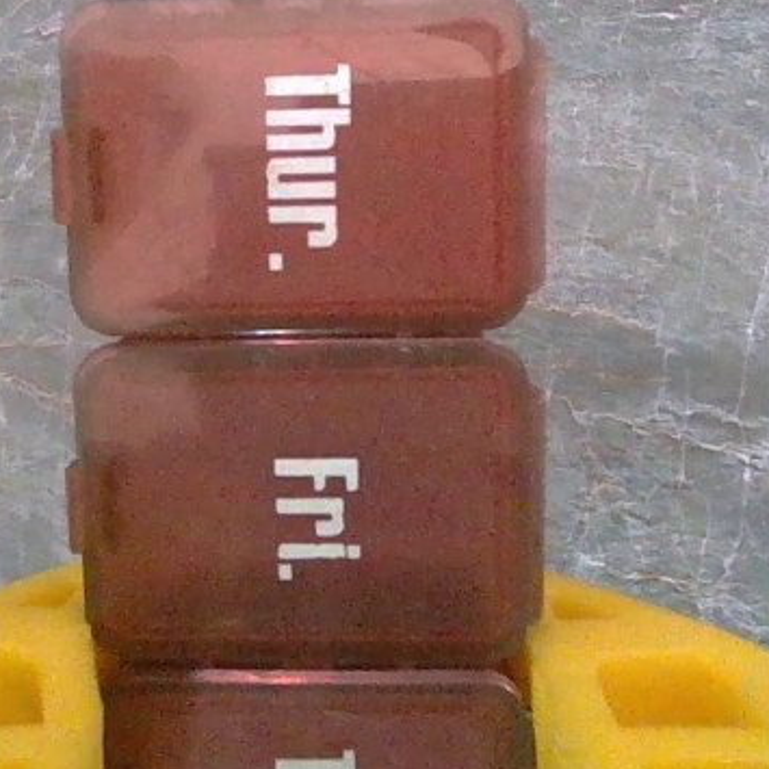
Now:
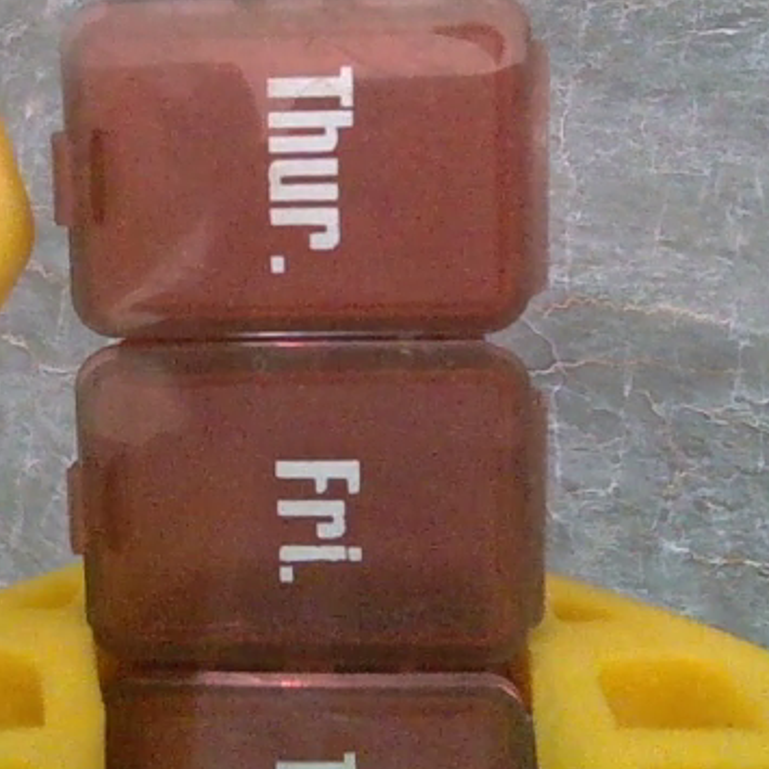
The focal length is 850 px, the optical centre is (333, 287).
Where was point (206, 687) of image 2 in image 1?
moved
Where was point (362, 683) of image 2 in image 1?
moved
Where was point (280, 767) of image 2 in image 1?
moved
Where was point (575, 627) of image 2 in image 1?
on the gripper
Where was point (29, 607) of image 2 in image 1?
on the gripper
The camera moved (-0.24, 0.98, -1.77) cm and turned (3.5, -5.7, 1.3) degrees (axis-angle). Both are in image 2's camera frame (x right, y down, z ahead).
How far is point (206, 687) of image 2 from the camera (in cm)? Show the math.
Match in image 1: it moved, so can't triangulate
Estimated depth ≈ 7.1 cm
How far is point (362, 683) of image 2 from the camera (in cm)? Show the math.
Match in image 1: it moved, so can't triangulate
Estimated depth ≈ 7.1 cm
